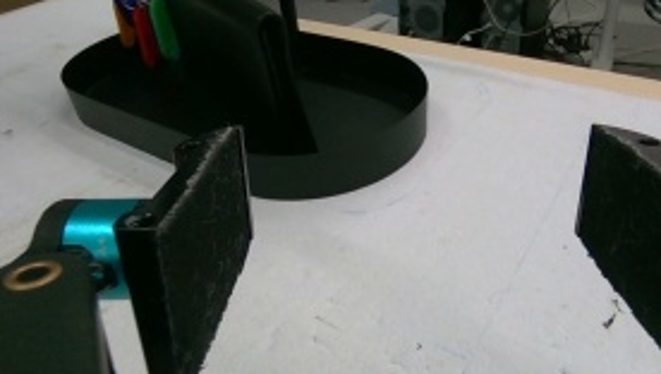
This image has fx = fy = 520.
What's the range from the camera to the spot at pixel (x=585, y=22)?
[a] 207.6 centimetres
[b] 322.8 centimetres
a
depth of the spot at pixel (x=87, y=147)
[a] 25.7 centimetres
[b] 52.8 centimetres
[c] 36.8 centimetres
c
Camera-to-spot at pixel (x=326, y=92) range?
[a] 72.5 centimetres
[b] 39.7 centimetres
b
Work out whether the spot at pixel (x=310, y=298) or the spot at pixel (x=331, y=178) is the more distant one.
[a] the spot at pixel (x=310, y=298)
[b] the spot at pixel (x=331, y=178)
b
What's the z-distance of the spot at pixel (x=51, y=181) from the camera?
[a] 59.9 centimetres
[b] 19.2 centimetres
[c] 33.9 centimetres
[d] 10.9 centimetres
c
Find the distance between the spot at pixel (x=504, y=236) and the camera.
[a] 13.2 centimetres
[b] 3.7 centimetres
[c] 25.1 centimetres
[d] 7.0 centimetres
c
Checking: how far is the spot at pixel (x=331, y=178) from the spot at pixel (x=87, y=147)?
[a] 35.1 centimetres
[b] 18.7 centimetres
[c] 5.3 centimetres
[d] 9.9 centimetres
b
